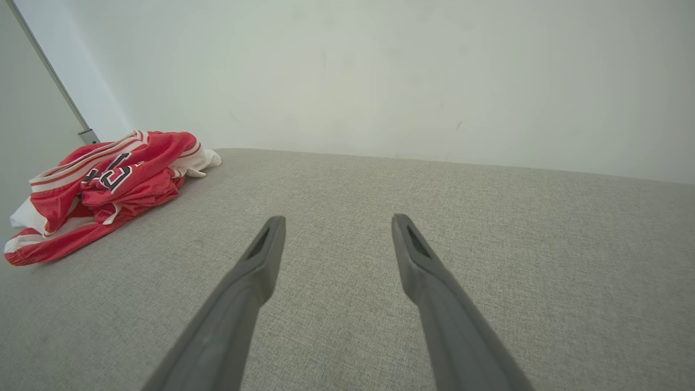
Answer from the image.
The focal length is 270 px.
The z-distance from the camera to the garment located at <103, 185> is 31.2 cm.
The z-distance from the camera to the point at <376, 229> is 25.5 cm.
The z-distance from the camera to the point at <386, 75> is 50.9 cm.
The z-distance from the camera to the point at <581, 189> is 27.6 cm.
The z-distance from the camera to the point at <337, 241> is 24.8 cm.
